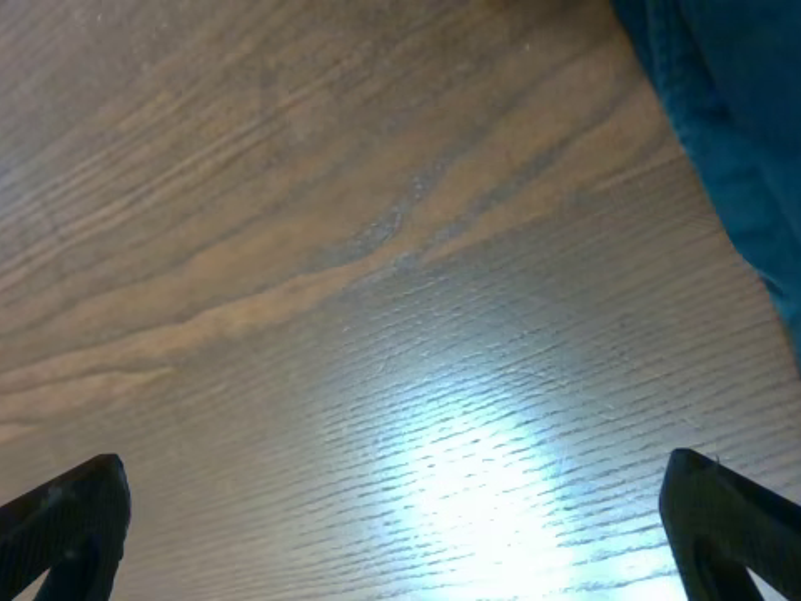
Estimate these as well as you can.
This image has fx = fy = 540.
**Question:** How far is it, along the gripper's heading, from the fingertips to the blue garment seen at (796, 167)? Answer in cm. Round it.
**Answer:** 11 centimeters

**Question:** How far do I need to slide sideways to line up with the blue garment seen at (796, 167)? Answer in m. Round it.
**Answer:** Right: 0.13 meters

